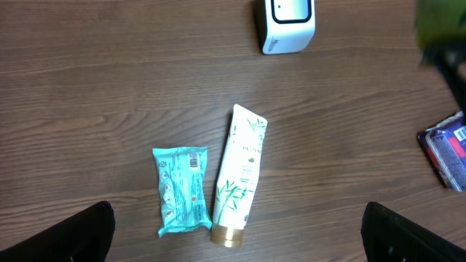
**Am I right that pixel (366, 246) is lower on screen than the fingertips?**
Yes.

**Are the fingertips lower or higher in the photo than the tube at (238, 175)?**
The fingertips are lower in the photo.

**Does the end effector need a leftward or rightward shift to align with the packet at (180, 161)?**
The packet at (180, 161)? left.

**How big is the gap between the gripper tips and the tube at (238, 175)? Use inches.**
roughly 10.6 inches

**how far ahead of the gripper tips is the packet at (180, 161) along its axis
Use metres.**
The packet at (180, 161): 0.239 metres.

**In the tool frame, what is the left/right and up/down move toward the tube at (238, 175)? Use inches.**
The in-plane displacement from the gripper axis to the tube at (238, 175) amounts to 0.2 inches to the right and 5.8 inches down.

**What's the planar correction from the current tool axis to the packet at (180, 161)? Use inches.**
It's 3.3 inches to the left and 5.1 inches down in the gripper's frame.

